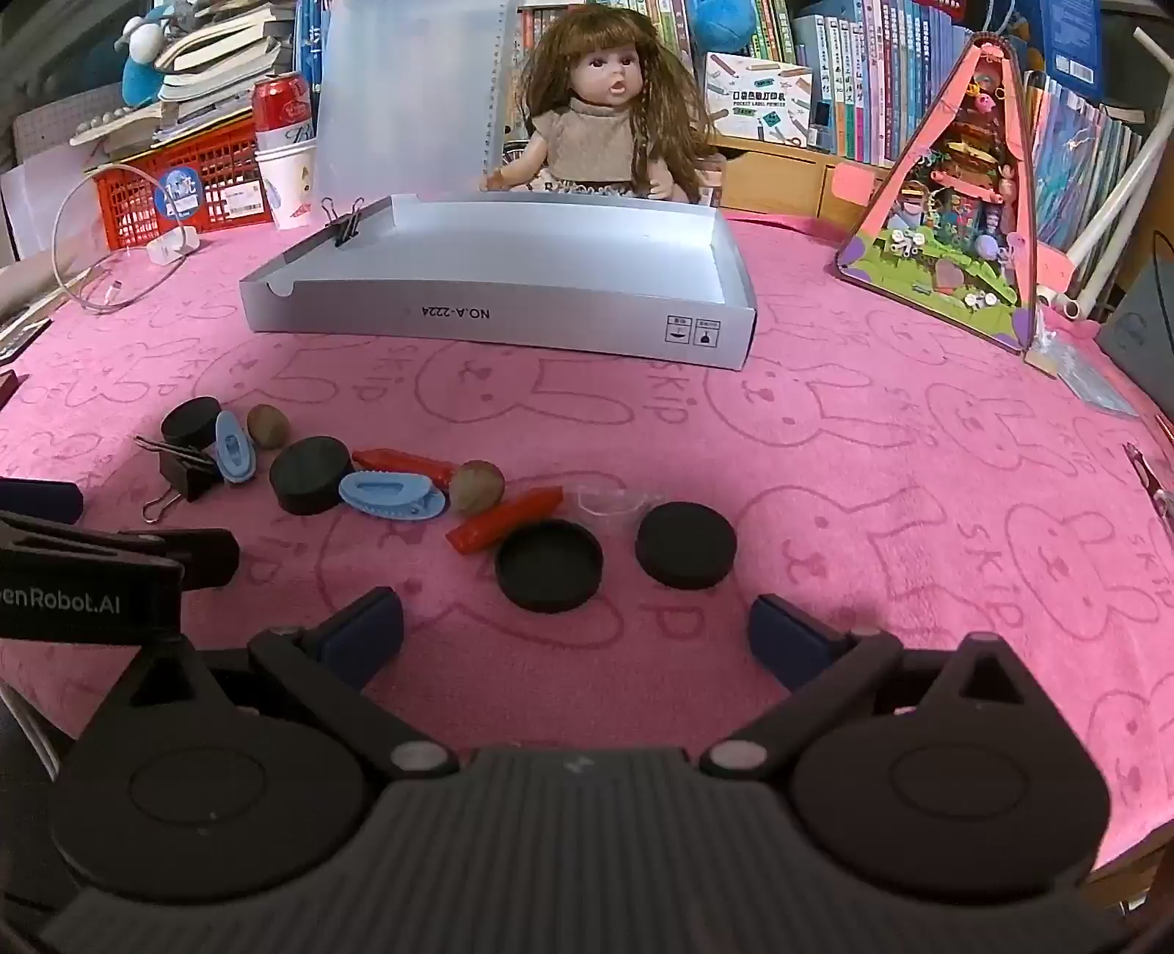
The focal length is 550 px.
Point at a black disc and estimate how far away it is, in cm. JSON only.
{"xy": [687, 544], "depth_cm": 17.6}
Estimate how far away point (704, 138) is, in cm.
46.0
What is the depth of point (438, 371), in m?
0.26
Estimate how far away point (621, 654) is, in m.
0.15
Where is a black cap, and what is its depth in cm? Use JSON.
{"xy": [307, 472], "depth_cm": 18.9}
